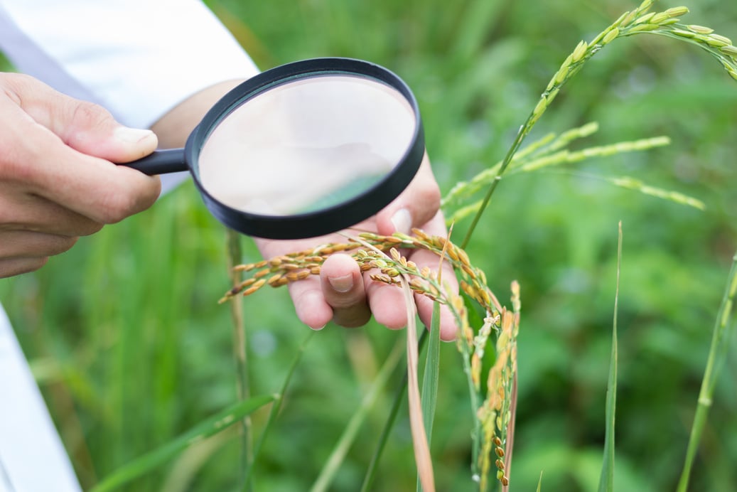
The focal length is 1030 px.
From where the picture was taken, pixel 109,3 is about 43.8cm away.
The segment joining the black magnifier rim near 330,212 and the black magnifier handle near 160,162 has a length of 7.1cm.
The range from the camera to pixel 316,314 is 35.0cm.
